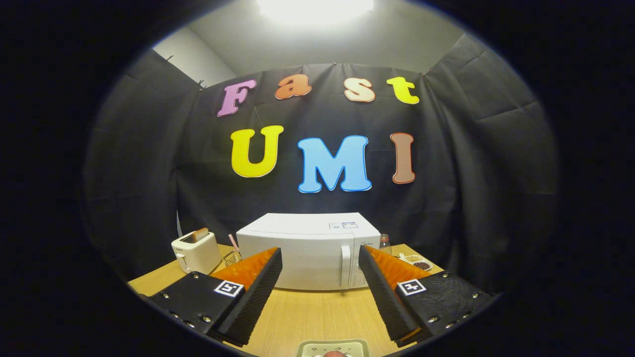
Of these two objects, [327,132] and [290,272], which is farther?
[327,132]

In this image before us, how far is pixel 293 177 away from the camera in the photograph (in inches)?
31.11

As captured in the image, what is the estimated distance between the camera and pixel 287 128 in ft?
2.616

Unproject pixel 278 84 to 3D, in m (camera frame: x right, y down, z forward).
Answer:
(-0.276, -0.724, 0.807)

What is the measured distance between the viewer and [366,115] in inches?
30.28

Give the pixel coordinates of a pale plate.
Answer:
(333, 347)

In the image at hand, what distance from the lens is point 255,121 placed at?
2.647 feet

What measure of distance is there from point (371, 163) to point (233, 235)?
870mm

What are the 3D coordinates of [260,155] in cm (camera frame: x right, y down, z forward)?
(-32.4, -17.8, 79.8)

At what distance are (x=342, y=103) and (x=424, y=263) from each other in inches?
38.19

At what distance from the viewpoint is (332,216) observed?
1.945ft

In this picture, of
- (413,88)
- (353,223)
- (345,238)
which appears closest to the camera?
(345,238)

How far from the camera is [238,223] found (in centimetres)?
78.5

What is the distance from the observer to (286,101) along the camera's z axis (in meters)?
0.801

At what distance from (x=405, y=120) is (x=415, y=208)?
0.562 metres

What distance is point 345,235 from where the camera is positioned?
0.401 metres

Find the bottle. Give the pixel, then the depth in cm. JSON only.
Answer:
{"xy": [384, 244], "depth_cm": 43.1}

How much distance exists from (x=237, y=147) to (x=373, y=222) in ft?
2.824

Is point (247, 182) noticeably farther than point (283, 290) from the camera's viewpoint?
Yes

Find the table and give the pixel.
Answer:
(307, 312)
